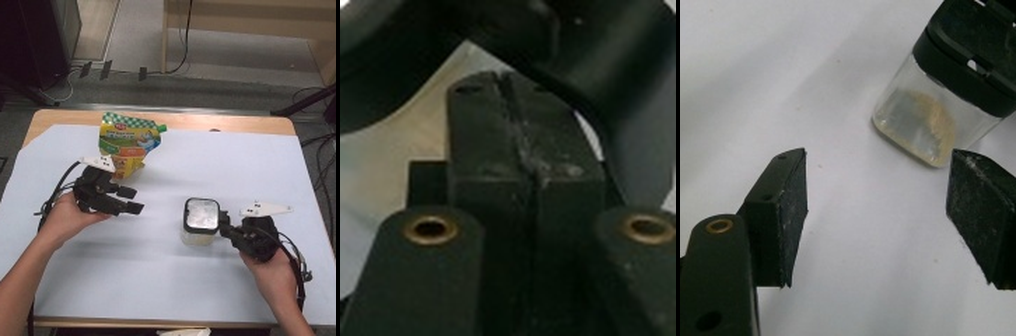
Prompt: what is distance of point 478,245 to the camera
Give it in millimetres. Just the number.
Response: 70

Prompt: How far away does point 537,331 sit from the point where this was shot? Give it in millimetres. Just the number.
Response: 82

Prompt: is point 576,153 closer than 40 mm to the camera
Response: nope

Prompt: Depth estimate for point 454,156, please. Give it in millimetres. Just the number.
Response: 81

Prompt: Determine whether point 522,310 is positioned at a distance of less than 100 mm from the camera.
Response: yep

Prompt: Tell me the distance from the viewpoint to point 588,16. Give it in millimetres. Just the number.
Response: 89

